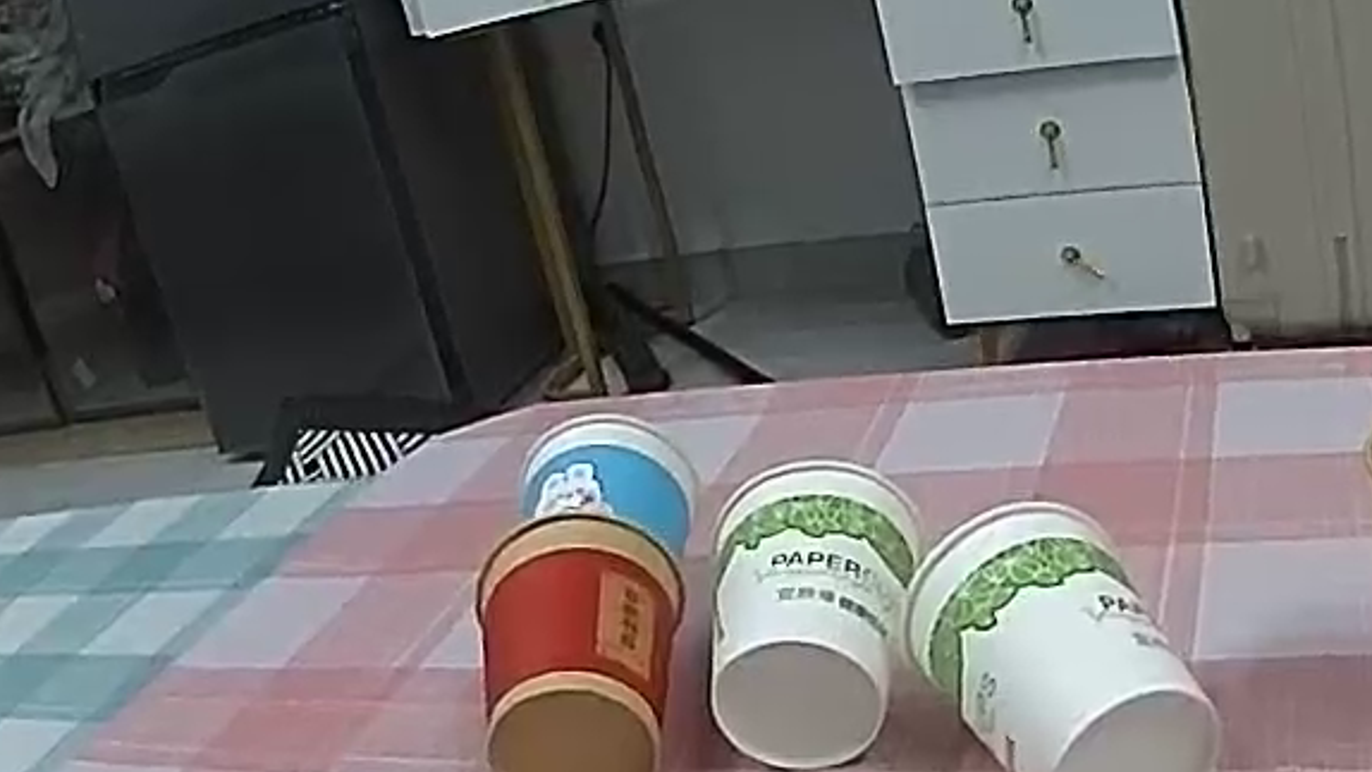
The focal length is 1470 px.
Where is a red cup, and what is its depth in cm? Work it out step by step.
Position in the image: (577, 603)
Edges: (484, 665), (668, 665)
Apparent size = 668 − 484 = 184 px
Real size ≈ 6.0 cm
Distance from the camera = focal length × real size ÷ apparent size = 1470 × 6.0 ÷ 184 = 47.9 cm
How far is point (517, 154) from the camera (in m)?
2.320
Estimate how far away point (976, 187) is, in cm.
181.6
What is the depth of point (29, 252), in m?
2.610
